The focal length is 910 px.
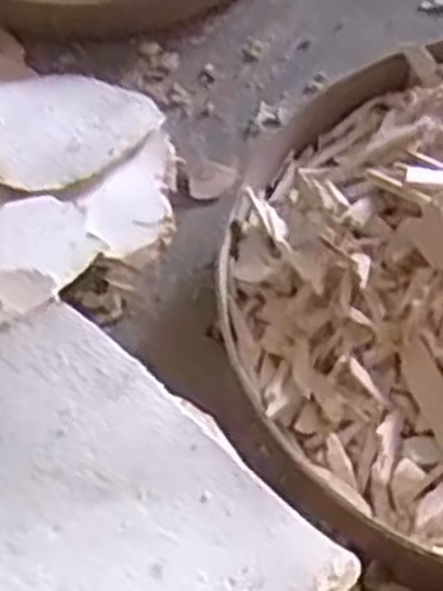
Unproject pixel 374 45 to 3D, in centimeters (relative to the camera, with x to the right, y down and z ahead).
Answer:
(9.6, -15.7, 55.5)

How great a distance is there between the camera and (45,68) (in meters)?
0.590

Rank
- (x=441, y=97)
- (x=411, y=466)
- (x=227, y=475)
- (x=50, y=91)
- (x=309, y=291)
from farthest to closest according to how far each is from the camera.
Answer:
(x=50, y=91)
(x=441, y=97)
(x=309, y=291)
(x=411, y=466)
(x=227, y=475)

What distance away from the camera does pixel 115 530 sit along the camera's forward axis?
33.9 centimetres

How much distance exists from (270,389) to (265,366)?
2.4 cm

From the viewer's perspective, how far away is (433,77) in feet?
1.614

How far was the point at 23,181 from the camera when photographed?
0.498 m

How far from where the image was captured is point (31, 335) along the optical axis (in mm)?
384

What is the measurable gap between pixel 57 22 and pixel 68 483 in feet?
1.159

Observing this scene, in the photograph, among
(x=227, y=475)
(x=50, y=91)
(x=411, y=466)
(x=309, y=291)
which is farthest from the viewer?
(x=50, y=91)

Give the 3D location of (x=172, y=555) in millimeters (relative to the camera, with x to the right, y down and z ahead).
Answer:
(-17, 91, 334)

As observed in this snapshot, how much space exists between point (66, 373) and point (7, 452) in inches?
1.44

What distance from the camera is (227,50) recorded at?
1.914 feet

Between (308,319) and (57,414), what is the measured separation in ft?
0.421

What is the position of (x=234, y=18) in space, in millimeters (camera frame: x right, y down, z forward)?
(8, -185, 596)

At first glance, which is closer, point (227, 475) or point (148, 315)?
point (227, 475)

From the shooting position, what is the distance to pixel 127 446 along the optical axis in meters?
0.354

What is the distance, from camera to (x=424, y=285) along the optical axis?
0.410m

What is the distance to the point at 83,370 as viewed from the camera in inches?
14.52

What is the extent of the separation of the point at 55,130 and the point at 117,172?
2.02 inches

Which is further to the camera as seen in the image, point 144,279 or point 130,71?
point 130,71

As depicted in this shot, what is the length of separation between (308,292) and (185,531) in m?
0.138

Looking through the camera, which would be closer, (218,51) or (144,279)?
(144,279)
